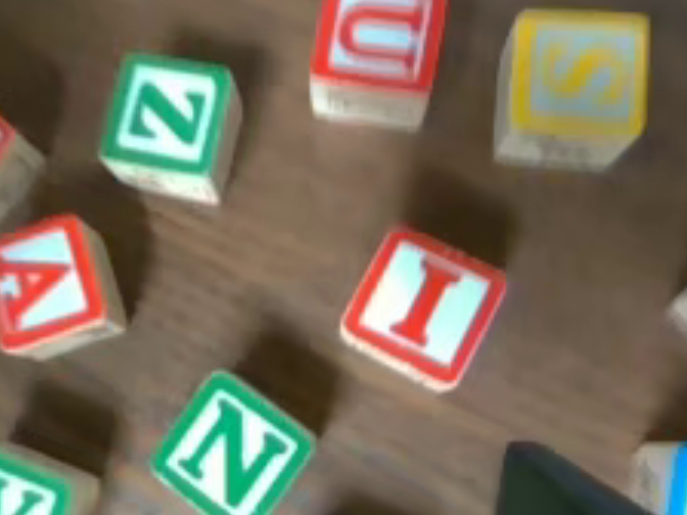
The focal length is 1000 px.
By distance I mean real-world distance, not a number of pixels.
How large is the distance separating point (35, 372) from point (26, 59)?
9.5 centimetres

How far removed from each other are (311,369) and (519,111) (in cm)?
8.5

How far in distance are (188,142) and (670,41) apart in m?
0.13

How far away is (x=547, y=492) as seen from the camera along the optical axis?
0.09 meters

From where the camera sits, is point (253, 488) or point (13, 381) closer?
point (253, 488)

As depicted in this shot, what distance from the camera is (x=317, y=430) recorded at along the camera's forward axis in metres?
0.27

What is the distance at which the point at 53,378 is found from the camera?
0.27 m

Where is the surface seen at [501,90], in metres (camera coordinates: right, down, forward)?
(0.039, -0.043, 0.271)

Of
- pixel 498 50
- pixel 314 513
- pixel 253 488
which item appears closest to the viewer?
pixel 253 488

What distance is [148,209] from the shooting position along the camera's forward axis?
281 millimetres

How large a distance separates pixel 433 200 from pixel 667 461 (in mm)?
84

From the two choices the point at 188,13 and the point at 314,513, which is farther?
the point at 188,13

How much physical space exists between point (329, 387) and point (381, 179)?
0.192 ft

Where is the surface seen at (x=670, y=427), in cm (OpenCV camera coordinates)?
(7.7, 4.1, 27.2)

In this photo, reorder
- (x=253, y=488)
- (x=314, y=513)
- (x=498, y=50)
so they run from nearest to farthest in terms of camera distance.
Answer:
(x=253, y=488)
(x=314, y=513)
(x=498, y=50)

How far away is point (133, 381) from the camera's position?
273 mm

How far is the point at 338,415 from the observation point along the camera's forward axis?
0.27 metres

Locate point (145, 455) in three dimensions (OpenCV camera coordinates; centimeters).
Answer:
(-5.4, 5.4, 27.0)

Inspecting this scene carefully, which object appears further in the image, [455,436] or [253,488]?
[455,436]

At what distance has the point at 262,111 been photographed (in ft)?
0.94

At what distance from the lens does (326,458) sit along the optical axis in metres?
0.27

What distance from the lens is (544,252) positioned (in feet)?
0.92

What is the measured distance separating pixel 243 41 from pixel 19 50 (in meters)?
0.07
